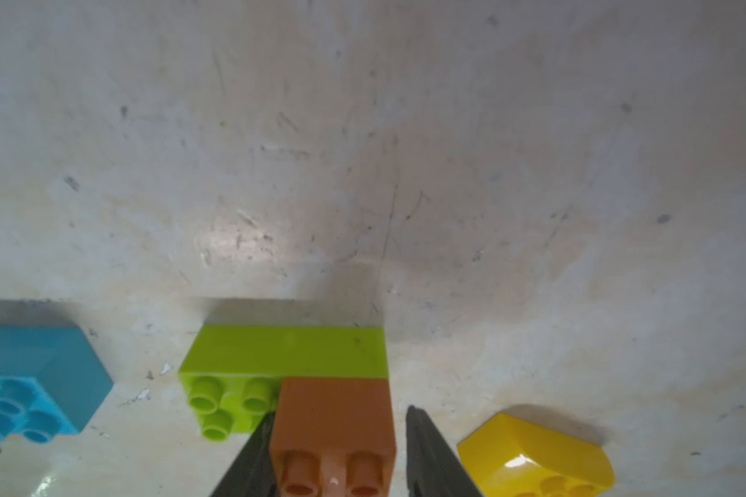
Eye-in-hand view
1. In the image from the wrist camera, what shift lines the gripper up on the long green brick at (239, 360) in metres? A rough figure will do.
0.03m to the left, then 0.02m up
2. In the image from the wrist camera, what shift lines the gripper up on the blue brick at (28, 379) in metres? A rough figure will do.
0.10m to the left, then 0.01m up
